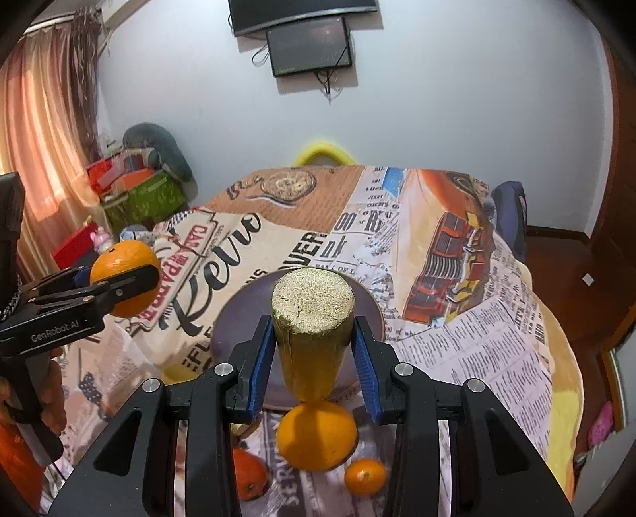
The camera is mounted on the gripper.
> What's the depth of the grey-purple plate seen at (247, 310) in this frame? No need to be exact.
12 inches
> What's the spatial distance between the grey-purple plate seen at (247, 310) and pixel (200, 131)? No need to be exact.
56 inches
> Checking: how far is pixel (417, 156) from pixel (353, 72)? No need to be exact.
22 inches
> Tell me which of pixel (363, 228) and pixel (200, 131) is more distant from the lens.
pixel (200, 131)
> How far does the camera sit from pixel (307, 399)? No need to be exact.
5 inches
